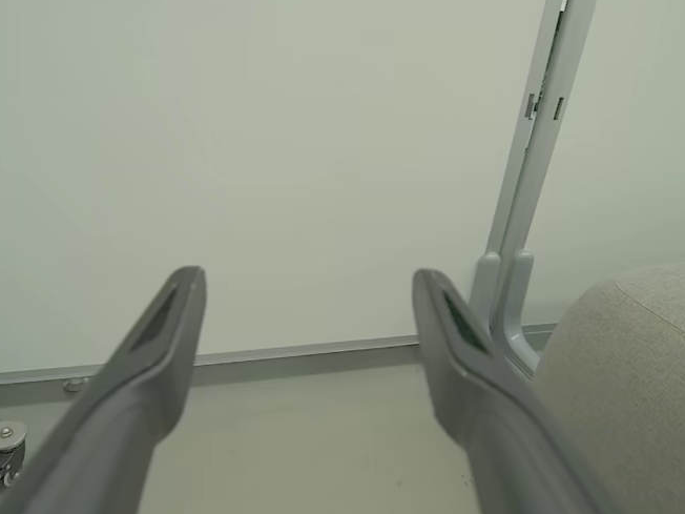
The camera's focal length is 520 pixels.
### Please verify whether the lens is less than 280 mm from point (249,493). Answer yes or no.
No.

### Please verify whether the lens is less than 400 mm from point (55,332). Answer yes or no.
No.

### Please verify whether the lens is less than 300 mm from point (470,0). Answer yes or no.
No.

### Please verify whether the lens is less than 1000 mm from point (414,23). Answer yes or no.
Yes.

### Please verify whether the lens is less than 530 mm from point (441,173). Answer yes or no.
No.

